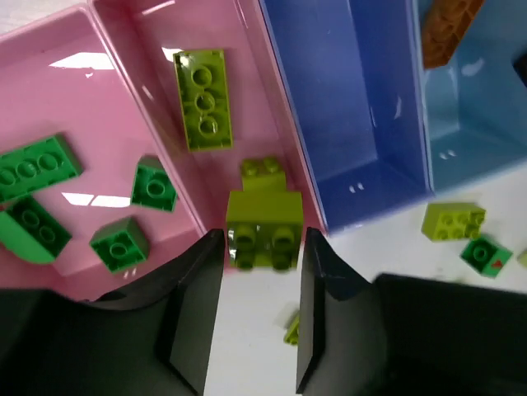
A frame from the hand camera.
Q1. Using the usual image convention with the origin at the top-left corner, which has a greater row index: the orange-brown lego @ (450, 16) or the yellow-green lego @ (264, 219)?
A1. the yellow-green lego

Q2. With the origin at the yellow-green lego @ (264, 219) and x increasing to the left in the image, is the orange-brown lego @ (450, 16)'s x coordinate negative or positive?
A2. negative

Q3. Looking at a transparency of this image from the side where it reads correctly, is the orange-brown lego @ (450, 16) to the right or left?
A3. right

